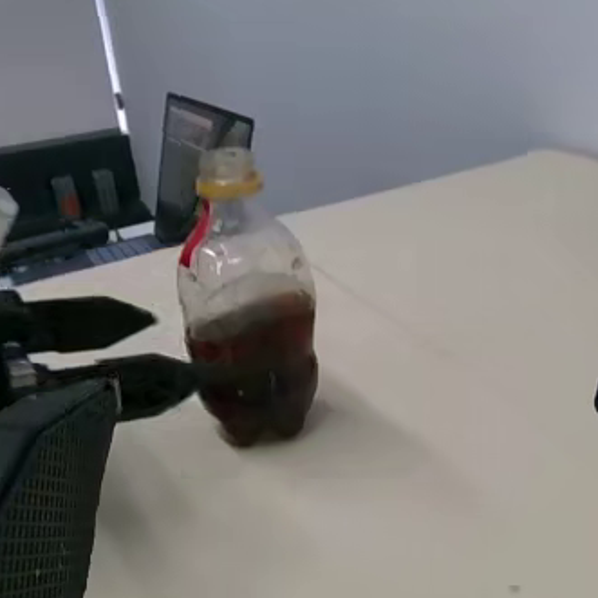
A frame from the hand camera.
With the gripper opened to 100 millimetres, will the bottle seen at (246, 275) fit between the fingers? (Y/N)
Y

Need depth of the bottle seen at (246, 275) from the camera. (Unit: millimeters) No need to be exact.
336 millimetres

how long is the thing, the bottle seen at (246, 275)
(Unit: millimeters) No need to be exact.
147 millimetres

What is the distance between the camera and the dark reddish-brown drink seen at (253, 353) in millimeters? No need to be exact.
348 millimetres

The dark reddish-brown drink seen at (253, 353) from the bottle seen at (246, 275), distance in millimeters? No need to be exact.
39 millimetres

